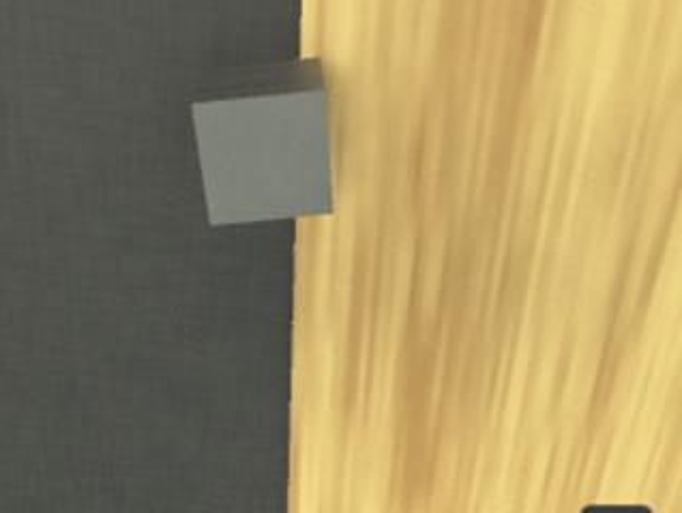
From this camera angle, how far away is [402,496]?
0.264 m

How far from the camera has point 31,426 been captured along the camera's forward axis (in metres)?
0.247

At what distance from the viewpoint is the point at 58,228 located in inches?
8.59

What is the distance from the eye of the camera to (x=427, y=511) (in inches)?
10.53

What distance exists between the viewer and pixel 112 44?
19.8cm

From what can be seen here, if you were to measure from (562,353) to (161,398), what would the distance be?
11.6cm

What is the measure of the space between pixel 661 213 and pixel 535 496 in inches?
3.86

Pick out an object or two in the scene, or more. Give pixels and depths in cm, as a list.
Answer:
- cube [264, 140]: 18.0 cm

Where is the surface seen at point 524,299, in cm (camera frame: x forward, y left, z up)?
(23.4, -4.9, -1.2)

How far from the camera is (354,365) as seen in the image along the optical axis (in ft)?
0.789

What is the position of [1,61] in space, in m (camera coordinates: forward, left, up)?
(0.198, 0.081, 0.046)

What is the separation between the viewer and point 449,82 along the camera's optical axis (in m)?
0.206

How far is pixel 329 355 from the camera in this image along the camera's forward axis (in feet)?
0.782

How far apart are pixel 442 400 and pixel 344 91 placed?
9.6cm
